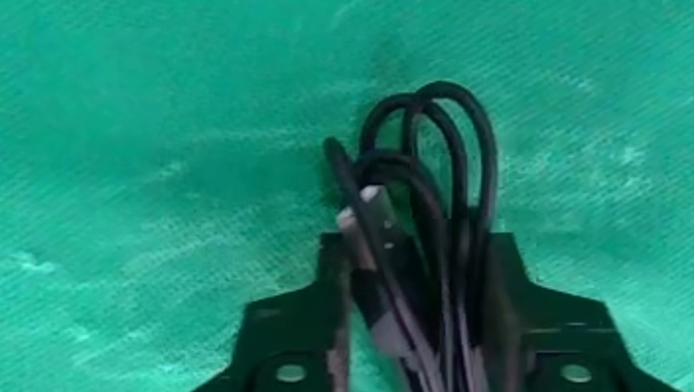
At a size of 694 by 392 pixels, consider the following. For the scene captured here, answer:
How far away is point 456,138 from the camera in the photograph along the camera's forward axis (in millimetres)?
157

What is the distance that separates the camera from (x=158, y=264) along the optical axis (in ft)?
0.527

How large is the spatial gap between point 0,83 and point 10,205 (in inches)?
0.85

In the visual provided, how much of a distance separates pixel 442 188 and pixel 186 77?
5.1 cm

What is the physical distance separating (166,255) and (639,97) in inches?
3.70

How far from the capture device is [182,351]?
16.5cm

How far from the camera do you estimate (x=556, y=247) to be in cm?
16.8

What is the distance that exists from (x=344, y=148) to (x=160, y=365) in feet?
0.181

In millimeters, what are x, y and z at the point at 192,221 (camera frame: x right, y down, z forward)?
(-29, 5, 159)

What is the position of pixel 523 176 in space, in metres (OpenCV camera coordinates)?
(0.034, -0.004, 0.164)

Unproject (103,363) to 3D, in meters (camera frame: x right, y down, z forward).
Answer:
(-0.047, 0.032, 0.164)

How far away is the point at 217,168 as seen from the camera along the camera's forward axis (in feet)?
0.518

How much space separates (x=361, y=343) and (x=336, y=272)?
0.024 meters

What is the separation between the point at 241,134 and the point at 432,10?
0.041 meters

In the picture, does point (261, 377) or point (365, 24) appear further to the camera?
point (365, 24)

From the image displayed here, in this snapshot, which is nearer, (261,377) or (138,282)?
(261,377)

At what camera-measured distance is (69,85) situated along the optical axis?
15.2cm

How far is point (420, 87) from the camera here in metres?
0.157

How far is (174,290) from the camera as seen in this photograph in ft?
0.532

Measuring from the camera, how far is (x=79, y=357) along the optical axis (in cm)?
16.3

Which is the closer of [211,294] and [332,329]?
[332,329]
